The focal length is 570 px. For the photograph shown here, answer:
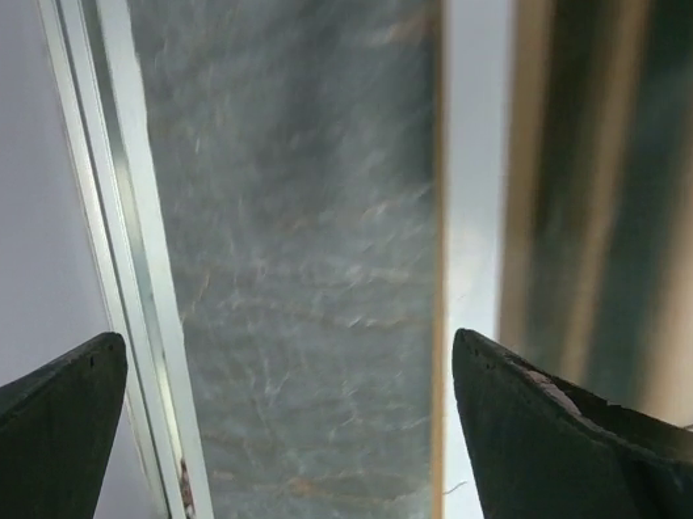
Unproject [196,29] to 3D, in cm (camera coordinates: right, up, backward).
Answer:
(-5.1, 7.7, -18.7)

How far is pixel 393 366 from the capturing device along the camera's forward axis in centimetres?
22.2

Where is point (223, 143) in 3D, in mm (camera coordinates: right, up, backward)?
(-45, 42, -202)

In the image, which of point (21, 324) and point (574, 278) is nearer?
point (574, 278)

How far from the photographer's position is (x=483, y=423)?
4.96 inches

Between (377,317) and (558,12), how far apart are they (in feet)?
0.37

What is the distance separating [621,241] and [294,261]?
10.8 centimetres

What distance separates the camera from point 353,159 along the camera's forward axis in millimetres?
191

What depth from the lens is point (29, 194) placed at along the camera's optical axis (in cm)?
26.3

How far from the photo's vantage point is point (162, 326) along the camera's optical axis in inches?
10.25

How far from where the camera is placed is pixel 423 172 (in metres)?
0.19

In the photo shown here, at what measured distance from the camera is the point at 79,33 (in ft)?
0.80

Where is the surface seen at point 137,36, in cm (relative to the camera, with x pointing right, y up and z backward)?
(-7.4, 7.9, -19.4)

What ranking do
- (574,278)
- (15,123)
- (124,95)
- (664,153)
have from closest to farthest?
(664,153) < (574,278) < (124,95) < (15,123)

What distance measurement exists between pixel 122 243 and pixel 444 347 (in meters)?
0.17

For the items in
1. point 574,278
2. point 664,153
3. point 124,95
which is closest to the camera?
point 664,153

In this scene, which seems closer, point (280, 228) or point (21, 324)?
point (280, 228)

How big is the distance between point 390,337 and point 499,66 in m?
0.10

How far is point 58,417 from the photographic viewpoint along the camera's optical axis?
9.9 cm

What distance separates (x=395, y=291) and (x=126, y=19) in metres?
0.14

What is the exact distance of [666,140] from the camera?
16.1cm

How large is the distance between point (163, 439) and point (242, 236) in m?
0.16

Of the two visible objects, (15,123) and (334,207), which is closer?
(334,207)
